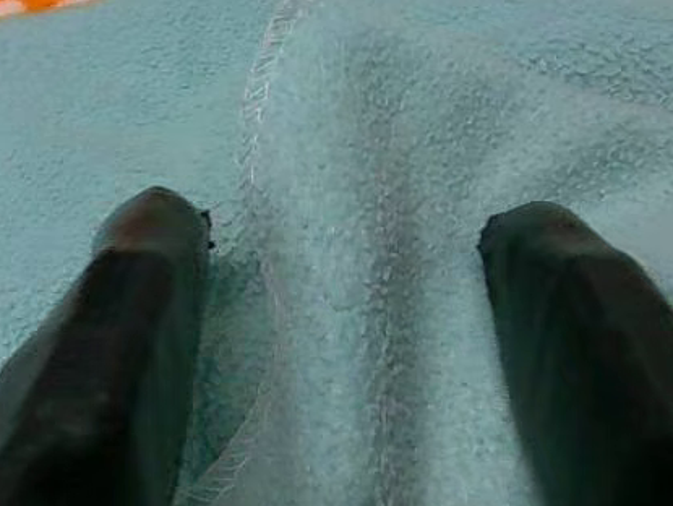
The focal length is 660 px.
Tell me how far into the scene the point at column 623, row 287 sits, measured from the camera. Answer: Roughly 0.073 metres
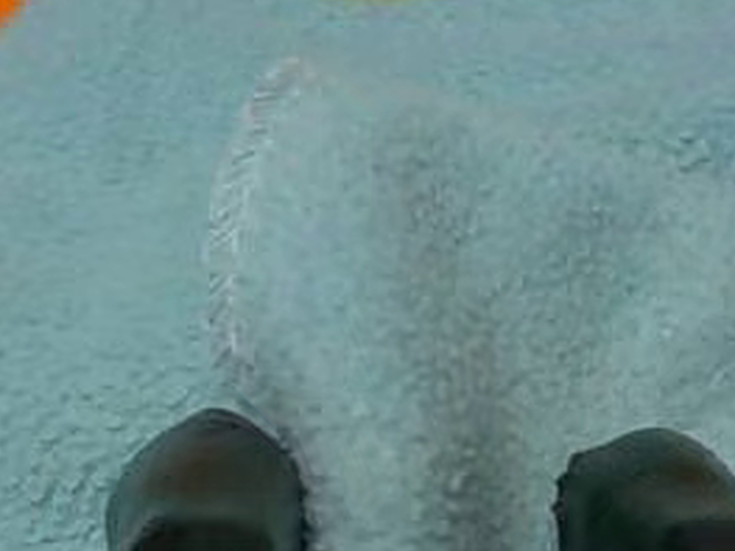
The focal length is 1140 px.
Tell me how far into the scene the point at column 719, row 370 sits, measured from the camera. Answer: Roughly 0.107 metres
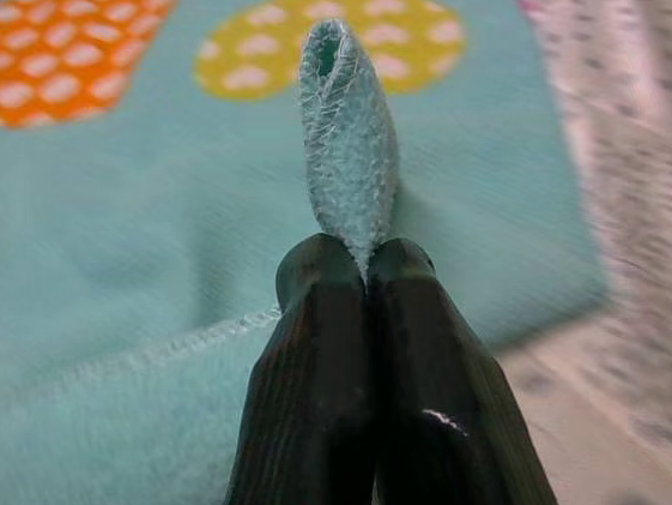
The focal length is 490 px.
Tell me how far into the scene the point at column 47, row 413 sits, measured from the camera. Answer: Roughly 0.093 metres
